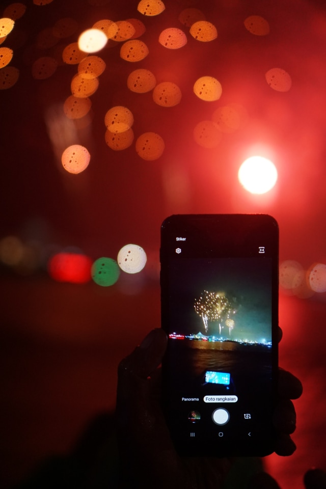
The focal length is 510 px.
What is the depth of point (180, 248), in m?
0.335
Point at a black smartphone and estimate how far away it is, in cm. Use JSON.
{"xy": [219, 332], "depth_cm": 33.6}
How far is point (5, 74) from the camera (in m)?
0.500
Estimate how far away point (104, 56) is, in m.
0.498
